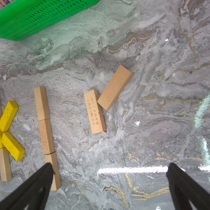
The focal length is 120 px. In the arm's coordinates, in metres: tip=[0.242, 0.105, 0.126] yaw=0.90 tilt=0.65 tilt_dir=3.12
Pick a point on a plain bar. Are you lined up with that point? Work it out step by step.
Plain bar: pixel (115, 87)
Going straight down, the gripper lands at: (138, 137)
Offset right in the picture ≈ -0.034 m
Offset up in the picture ≈ 0.079 m
Picture right, in the arm's axes = (cos(yaw), sin(yaw)) = (cos(0.90), sin(0.90)) = (0.622, 0.783)
Picture up, in the arm's axes = (-sin(yaw), cos(yaw)) = (-0.783, 0.622)
Move = offset right × picture right + offset up × picture up = -0.034 × (0.622, 0.783) + 0.079 × (-0.783, 0.622) = (-0.083, 0.023) m
Goal = tip + move = (0.242, 0.105) + (-0.083, 0.023) = (0.159, 0.128) m
Length of the move = √((-0.083)² + 0.023²) = 0.086 m
Lined up (within 0.02 m)? 0.086 ≥ 0.02, so no
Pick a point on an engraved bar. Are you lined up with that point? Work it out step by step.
Engraved bar: pixel (94, 111)
Going straight down, the gripper lands at: (138, 137)
Offset right in the picture ≈ -0.074 m
Offset up in the picture ≈ 0.041 m
Picture right, in the arm's axes = (cos(yaw), sin(yaw)) = (cos(0.90), sin(0.90)) = (0.622, 0.783)
Picture up, in the arm's axes = (-sin(yaw), cos(yaw)) = (-0.783, 0.622)
Move = offset right × picture right + offset up × picture up = -0.074 × (0.622, 0.783) + 0.041 × (-0.783, 0.622) = (-0.078, -0.032) m
Goal = tip + move = (0.242, 0.105) + (-0.078, -0.032) = (0.164, 0.073) m
Length of the move = √((-0.078)² + (-0.032)²) = 0.084 m
Lined up (within 0.02 m)? 0.084 ≥ 0.02, so no
